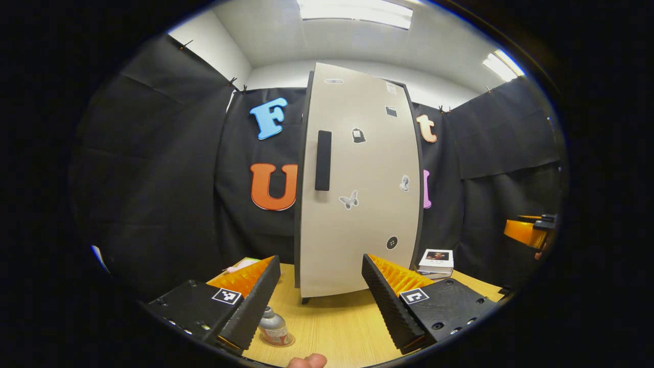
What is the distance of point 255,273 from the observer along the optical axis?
99mm

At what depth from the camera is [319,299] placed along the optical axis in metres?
0.461

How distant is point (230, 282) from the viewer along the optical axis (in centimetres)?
7.7

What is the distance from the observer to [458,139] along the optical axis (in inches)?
36.23

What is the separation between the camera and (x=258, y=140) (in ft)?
2.914

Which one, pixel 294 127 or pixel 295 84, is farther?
pixel 295 84

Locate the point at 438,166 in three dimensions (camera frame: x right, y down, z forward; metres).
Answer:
(0.818, -0.154, 0.967)

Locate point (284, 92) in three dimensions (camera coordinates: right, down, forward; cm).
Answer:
(-29.3, -77.2, 98.5)

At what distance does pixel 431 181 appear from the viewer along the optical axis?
97.1cm

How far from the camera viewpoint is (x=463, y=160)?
899 millimetres

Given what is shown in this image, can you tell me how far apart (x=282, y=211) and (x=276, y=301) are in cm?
49.4

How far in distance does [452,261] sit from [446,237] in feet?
1.975

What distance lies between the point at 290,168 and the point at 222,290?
2.661 feet

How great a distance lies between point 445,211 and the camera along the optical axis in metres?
0.932

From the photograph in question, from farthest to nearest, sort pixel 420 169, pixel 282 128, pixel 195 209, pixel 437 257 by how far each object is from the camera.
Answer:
pixel 282 128
pixel 195 209
pixel 437 257
pixel 420 169

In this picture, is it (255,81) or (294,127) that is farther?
(255,81)

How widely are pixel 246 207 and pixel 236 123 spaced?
0.614 m

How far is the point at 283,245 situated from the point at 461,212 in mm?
1245

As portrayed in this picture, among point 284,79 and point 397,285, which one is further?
point 284,79

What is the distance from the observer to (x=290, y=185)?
82.3cm

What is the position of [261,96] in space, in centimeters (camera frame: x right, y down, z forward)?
(-45.9, -72.8, 95.3)

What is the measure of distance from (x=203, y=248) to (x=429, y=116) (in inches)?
72.64

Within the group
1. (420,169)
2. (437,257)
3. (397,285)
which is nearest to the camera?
(397,285)
